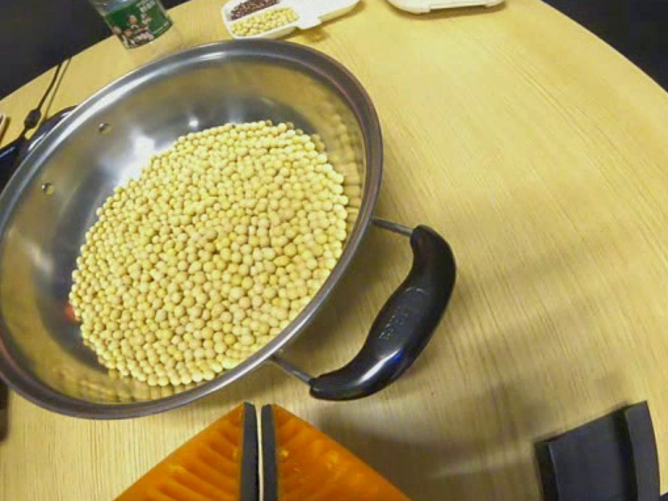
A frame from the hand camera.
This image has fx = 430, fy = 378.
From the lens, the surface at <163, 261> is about 23.1 cm away.
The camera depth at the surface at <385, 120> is 27.7 cm.
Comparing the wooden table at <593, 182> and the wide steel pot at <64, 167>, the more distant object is the wide steel pot.
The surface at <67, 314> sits 22.5 cm from the camera.
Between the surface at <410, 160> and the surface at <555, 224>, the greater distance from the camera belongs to the surface at <410, 160>.
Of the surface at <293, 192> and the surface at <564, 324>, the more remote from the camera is the surface at <293, 192>.
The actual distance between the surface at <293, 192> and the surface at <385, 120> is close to 10.0 cm.
